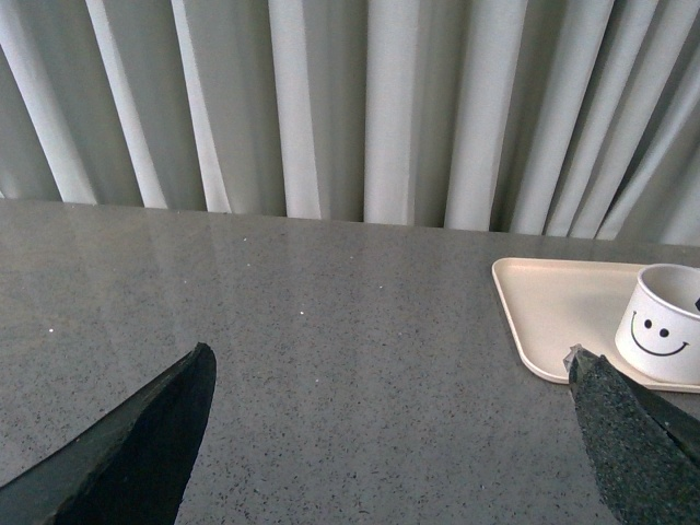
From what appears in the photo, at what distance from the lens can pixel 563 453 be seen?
13.92 inches

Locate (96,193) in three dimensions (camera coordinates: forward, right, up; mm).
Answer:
(765, -445, 134)

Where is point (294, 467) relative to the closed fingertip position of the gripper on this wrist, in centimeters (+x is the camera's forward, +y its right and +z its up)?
(23.6, -5.1, -13.3)

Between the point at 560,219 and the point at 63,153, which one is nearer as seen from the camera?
the point at 560,219

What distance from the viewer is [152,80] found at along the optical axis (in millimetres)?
637

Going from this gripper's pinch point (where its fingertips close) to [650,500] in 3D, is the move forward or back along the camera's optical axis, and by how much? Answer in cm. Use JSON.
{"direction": "back", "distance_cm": 2.6}

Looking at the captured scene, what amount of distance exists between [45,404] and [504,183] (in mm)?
646

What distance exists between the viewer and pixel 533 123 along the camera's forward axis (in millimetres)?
611

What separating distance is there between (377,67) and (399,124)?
80 millimetres

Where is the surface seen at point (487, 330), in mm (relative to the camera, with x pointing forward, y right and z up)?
(482, 153, -68)

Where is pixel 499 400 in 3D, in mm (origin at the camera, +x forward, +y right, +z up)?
(399, 138, -121)

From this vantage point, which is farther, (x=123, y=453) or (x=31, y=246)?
(x=31, y=246)

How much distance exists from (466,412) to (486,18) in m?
0.460

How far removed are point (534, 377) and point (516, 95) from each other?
38.5cm

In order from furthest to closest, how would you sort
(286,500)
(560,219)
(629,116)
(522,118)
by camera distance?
(560,219)
(522,118)
(629,116)
(286,500)

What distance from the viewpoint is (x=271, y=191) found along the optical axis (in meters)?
0.745

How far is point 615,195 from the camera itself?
642 millimetres

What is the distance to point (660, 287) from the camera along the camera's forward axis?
1.422 feet

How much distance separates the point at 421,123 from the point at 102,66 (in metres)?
0.484

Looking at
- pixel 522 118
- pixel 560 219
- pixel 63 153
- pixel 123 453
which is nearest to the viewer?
pixel 123 453

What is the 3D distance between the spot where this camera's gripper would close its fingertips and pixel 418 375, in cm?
33.7

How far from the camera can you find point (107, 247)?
2.088 feet

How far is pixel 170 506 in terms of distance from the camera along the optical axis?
8.2 centimetres

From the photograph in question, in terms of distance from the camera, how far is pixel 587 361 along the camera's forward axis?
93 millimetres

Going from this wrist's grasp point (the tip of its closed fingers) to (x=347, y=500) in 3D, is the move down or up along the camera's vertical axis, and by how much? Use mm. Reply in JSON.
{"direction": "down", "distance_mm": 148}

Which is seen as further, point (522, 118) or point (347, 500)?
point (522, 118)

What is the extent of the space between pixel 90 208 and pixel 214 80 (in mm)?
340
